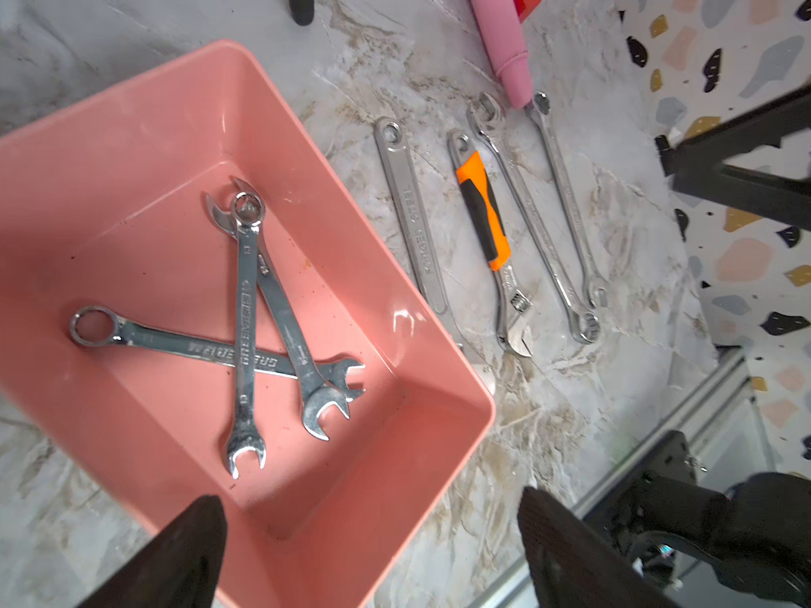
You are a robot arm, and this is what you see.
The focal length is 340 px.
From the fingertips, how would one move along the gripper's axes to arrive at the salmon-pink plastic storage box at [59, 220]?
15.0 cm to the left; 5.3 cm up; 10.3 cm forward
I need the approach-axis distance from the fingertips to the chrome open-end wrench at [596, 288].
29.6 cm
Sideways, where's the chrome open-end wrench at [596, 288] compared to the fingertips?
25.3 cm to the right
